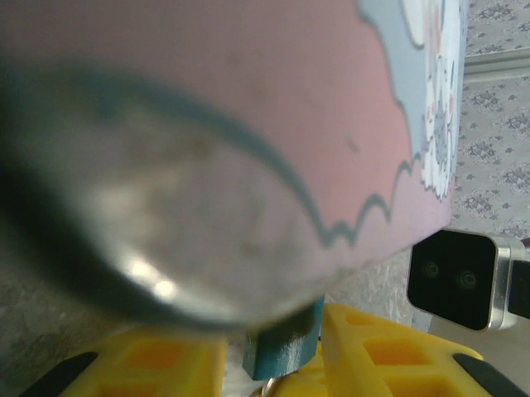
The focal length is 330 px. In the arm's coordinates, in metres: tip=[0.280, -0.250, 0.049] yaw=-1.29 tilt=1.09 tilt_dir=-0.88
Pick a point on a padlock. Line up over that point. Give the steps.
Padlock: at (281, 346)
Spot straight below the gripper: (273, 321)
Gap right in the picture ≈ -0.001 m
Gap up in the picture ≈ -0.007 m
Picture right, in the arm's axes = (cos(yaw), sin(yaw)) = (cos(-1.29), sin(-1.29)) = (0.277, -0.961)
Picture up, in the arm's axes = (-sin(yaw), cos(yaw)) = (0.961, 0.277)
Move = gap right · picture right + gap up · picture up = -0.001 · (0.277, -0.961) + (-0.007) · (0.961, 0.277) = (-0.007, -0.001) m
Target = tip + move = (0.280, -0.250) + (-0.007, -0.001) = (0.273, -0.251) m
Length of the move = √((-0.007)² + (-0.001)²) = 0.007 m
Lined up before moving (within 0.02 m)? 0.007 < 0.02, so yes
